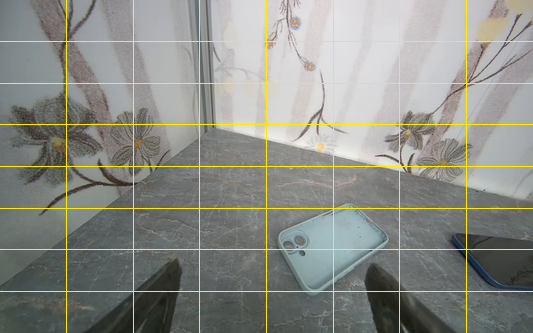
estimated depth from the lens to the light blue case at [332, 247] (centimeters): 24.4
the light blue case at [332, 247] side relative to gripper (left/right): right
